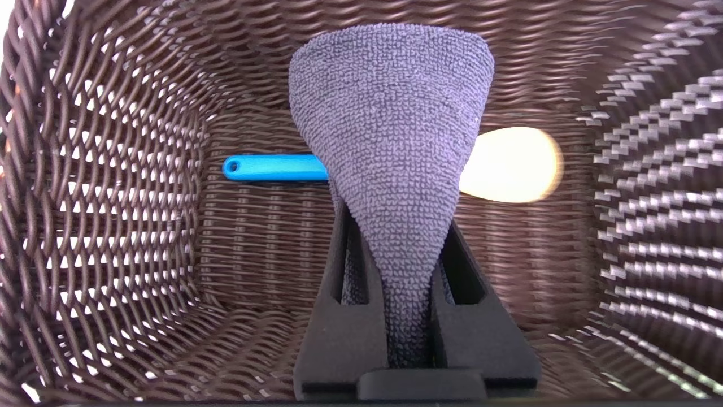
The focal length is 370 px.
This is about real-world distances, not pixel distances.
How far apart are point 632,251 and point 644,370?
5.6 cm

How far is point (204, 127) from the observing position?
8.88 inches

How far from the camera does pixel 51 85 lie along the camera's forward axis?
5.81 inches

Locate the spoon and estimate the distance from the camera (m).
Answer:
(508, 164), 0.211 m

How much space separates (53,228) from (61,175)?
0.074 ft

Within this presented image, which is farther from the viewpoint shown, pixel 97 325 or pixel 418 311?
pixel 97 325

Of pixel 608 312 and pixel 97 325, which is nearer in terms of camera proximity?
pixel 97 325

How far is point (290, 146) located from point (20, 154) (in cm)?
12.6

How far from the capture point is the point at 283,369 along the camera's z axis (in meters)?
0.169

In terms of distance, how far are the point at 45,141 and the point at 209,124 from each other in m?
0.092

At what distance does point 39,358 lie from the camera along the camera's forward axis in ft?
0.454

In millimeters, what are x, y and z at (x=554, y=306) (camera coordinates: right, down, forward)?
(107, 56, 201)

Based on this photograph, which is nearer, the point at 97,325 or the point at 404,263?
the point at 404,263

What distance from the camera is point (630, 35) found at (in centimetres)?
16.3

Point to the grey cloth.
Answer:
(390, 141)

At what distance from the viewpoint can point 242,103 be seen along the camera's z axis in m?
0.231

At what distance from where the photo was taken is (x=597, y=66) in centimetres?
18.5

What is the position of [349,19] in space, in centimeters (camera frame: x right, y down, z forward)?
(-0.5, -8.6, 16.8)

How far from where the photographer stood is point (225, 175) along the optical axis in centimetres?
21.2
